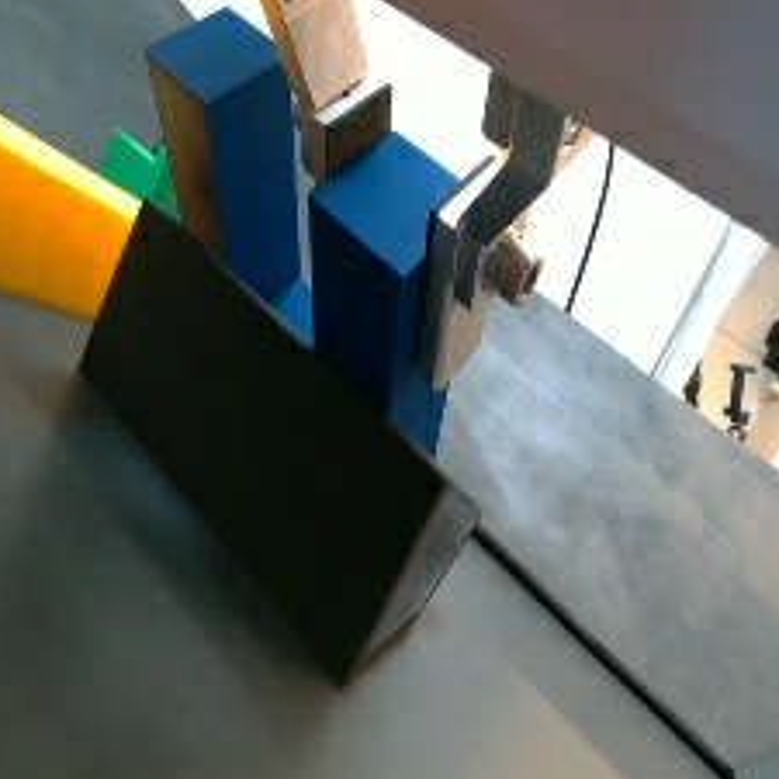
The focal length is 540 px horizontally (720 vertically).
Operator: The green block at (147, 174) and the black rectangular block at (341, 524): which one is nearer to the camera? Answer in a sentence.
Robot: For the green block at (147, 174) versus the black rectangular block at (341, 524), closer to the camera is the black rectangular block.
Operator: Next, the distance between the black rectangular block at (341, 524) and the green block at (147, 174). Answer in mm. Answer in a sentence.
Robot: The distance of the black rectangular block at (341, 524) from the green block at (147, 174) is about 321mm.
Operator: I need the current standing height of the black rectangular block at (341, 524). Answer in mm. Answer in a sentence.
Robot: The black rectangular block at (341, 524) rises 46mm from the table.
